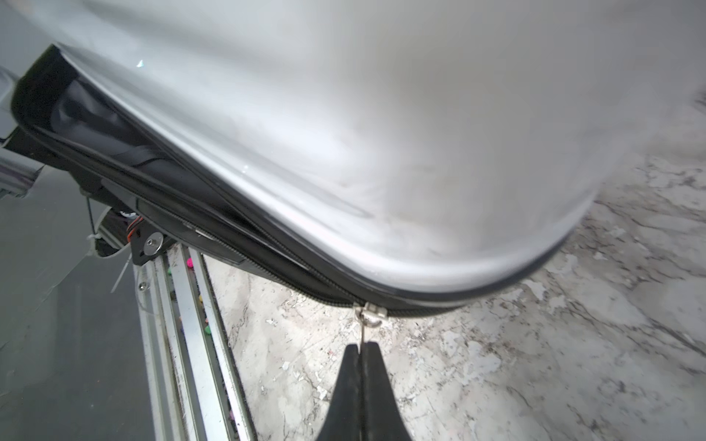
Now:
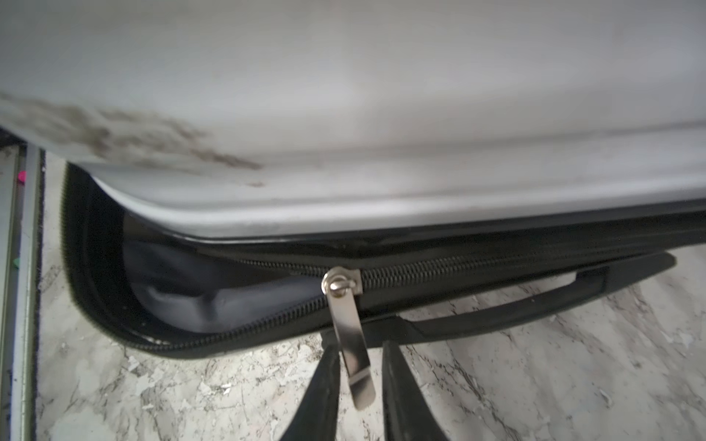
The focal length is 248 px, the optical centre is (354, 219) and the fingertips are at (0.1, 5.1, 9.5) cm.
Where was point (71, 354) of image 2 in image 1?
[270, 394]
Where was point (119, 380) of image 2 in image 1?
[316, 409]
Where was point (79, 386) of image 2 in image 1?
[286, 420]
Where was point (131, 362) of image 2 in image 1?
[320, 392]
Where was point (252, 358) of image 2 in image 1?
[425, 365]
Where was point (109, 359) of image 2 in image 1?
[301, 392]
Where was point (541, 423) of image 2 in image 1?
out of view
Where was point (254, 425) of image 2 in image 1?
[452, 428]
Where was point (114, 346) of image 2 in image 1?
[301, 381]
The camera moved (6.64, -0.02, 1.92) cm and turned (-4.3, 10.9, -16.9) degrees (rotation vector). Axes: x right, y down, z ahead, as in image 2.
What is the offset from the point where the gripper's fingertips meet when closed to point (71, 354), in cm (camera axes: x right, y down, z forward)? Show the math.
Same point in image 1: (270, 394)
Lens distortion: small
Without the rotation = (270, 394) rotated by (4.3, -10.9, 16.9) degrees = (170, 344)
Shift in x = 170 − 71 = 99 px
Pixels from centre = 170 − 354 = -184 px
Depth = (focal length × move right − pixels from centre × move ahead) / shift = (248 × 6.64 − (-184) × 1.92) / 99 = (1646.72 − (-353.28)) / 99 = 2000 / 99 = 20.2 cm
Right of the camera ≈ -23.2 cm
Down from the camera ≈ 10.4 cm
Offset = (right, down, depth) − fingertips = (-23.2, 10.4, 20.2) − (0.1, 5.1, 9.5) = (-23.3, 5.3, 10.7) cm
Between the fingers? no
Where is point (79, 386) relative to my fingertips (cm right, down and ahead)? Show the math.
Same point in image 1: (286, 420)
Lens distortion: small
Without the rotation = (286, 420) rotated by (4.3, -10.9, 16.9) degrees = (181, 372)
Shift in x = 181 − 79 = 102 px
Pixels from centre = 181 − 354 = -173 px
Depth = (focal length × move right − pixels from centre × move ahead) / shift = (248 × 6.64 − (-173) × 1.92) / 102 = (1646.72 − (-332.16)) / 102 = 1978.88 / 102 = 19.4 cm
Right of the camera ≈ -21.7 cm
Down from the camera ≈ 12.3 cm
Offset = (right, down, depth) − fingertips = (-21.7, 12.3, 19.4) − (0.1, 5.1, 9.5) = (-21.8, 7.2, 9.9) cm
Between the fingers? no
